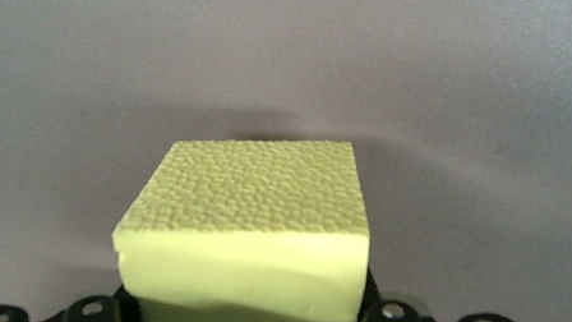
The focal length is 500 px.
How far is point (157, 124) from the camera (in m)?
0.214
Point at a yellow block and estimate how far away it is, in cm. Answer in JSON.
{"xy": [243, 240], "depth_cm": 11.5}
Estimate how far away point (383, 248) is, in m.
0.216
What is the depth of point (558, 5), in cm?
19.0
